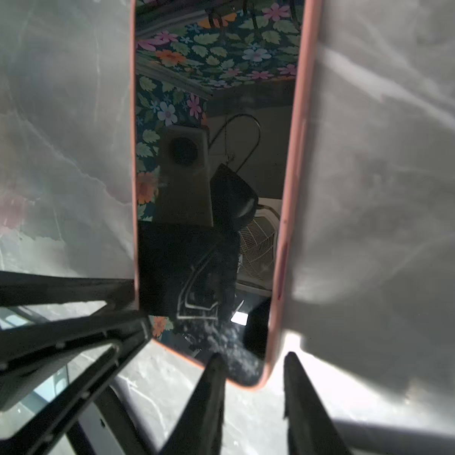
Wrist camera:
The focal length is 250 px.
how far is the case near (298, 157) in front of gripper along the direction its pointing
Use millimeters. About 28 millimeters.
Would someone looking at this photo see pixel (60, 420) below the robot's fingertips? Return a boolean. True.
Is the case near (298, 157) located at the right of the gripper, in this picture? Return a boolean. True
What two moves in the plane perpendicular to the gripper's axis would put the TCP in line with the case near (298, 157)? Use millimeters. Right 18 millimeters and up 65 millimeters.
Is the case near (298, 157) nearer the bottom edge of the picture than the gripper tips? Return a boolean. False.
